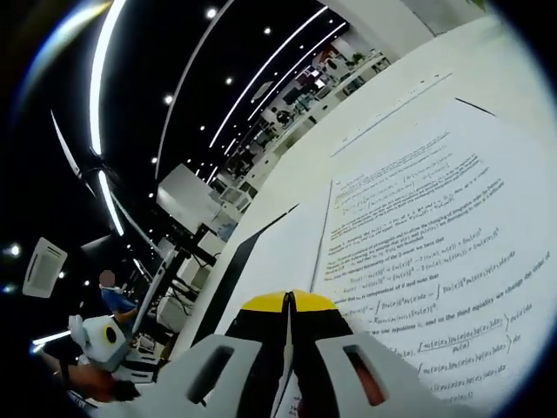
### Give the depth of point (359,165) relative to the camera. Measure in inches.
Roughly 7.7 in.

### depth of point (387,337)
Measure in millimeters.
Roughly 60 mm.

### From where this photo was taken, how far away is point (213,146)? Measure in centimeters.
Roughly 520.3 cm.

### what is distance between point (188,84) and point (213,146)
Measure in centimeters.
Roughly 271.7 cm.

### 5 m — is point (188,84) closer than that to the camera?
Yes.

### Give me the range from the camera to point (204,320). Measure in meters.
Roughly 0.277 m.

